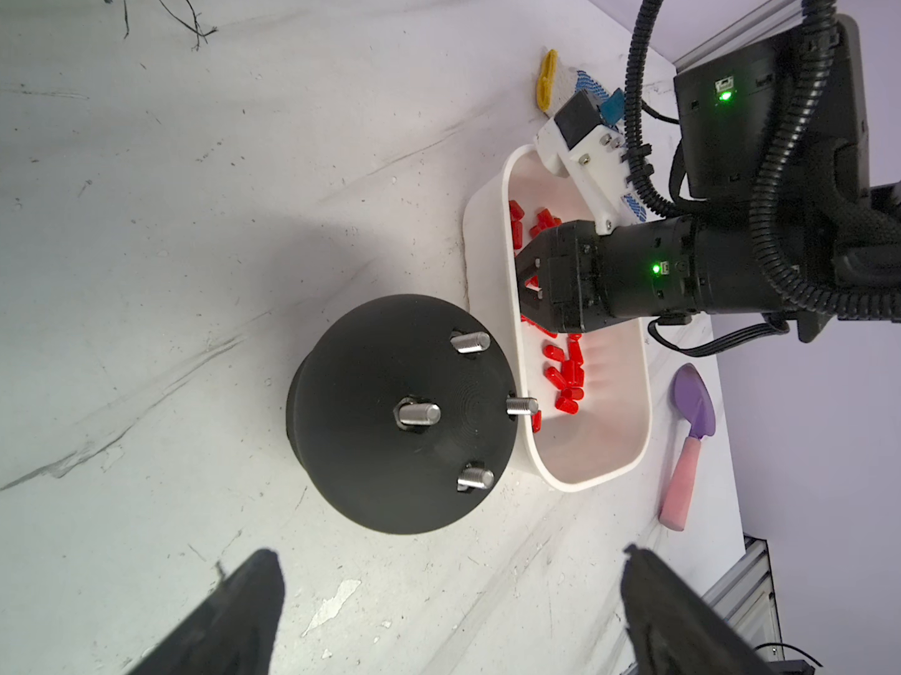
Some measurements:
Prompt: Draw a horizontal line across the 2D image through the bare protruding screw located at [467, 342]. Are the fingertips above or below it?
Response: below

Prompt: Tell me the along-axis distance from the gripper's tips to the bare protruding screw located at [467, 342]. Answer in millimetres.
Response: 107

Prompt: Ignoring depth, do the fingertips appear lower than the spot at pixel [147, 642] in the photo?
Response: no

